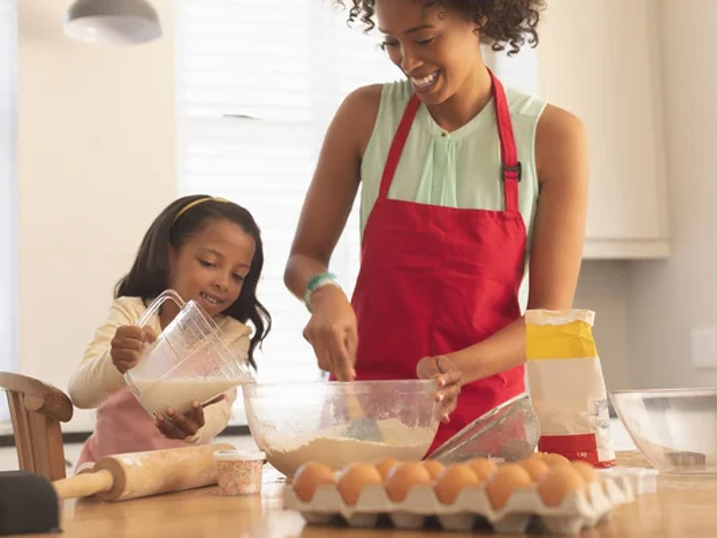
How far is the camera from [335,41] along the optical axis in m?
3.41

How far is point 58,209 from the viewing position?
3007 millimetres

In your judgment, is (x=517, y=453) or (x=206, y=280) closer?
(x=517, y=453)

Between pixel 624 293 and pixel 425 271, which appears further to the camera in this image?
pixel 624 293

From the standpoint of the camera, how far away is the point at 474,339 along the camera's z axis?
155 cm

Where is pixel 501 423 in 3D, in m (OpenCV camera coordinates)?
(0.17, 0.18, 1.22)

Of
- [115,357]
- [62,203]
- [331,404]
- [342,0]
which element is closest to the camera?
[331,404]

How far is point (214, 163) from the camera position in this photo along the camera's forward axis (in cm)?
323

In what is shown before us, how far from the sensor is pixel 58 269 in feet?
9.79

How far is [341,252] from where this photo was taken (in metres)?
3.32

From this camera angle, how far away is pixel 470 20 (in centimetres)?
150

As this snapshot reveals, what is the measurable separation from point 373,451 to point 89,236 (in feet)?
7.04

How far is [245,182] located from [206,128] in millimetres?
207

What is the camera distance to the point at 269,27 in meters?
3.31

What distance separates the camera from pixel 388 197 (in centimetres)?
159

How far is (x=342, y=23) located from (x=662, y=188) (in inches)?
45.8

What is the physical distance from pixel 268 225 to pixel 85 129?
62 cm

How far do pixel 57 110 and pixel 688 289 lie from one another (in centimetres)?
192

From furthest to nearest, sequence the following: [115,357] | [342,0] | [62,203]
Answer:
1. [62,203]
2. [342,0]
3. [115,357]

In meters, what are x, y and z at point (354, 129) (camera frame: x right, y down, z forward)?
(-0.01, -0.22, 1.62)

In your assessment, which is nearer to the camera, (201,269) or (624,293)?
(201,269)

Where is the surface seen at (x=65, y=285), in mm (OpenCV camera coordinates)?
(-840, 48, 2977)

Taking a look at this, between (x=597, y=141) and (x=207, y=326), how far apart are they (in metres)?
2.05
